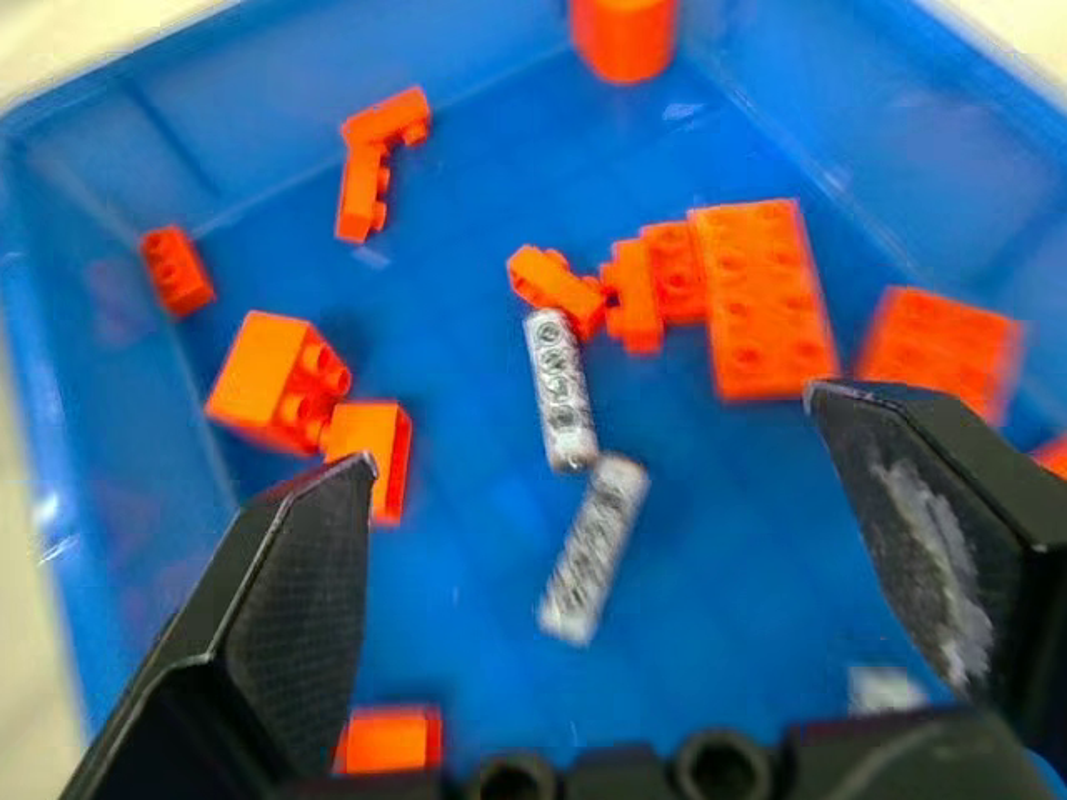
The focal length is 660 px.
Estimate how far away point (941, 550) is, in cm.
7.0
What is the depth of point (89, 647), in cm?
11.6
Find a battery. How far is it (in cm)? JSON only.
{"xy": [572, 604], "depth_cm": 16.2}
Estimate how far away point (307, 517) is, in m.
0.079
